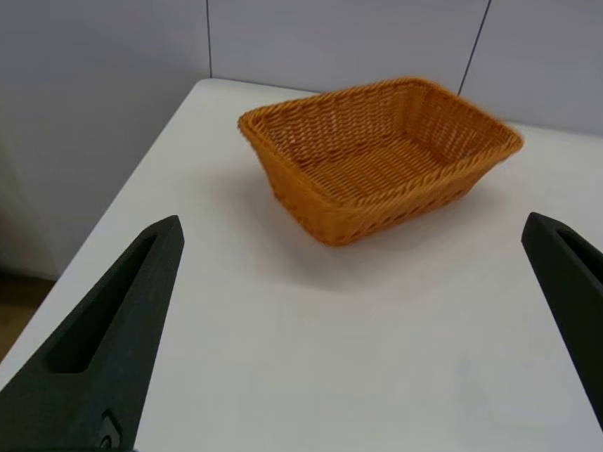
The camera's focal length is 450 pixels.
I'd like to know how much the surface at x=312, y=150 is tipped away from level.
Approximately 78 degrees.
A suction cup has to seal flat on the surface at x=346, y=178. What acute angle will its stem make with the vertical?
Approximately 2 degrees.
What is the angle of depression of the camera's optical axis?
Approximately 41 degrees.
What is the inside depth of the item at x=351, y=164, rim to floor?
Approximately 8.6 cm.
